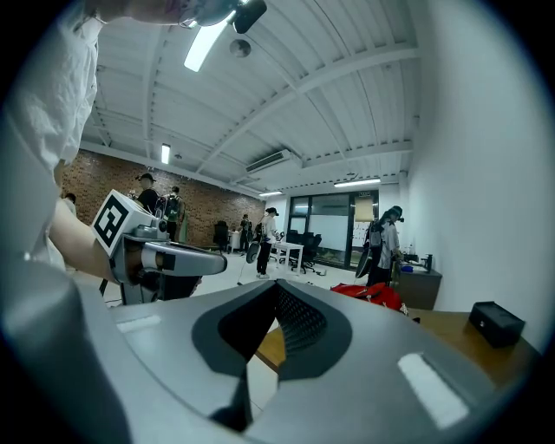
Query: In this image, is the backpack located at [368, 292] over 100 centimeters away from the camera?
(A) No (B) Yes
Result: A
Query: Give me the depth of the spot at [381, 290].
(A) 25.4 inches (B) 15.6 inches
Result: B
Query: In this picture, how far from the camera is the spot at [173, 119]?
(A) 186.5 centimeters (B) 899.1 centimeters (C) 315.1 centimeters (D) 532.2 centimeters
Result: A
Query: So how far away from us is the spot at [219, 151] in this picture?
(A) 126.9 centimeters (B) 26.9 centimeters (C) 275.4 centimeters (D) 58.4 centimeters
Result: C
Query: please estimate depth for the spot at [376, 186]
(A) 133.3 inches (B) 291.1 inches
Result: A
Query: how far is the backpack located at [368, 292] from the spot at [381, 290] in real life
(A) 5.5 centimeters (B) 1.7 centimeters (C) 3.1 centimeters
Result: A
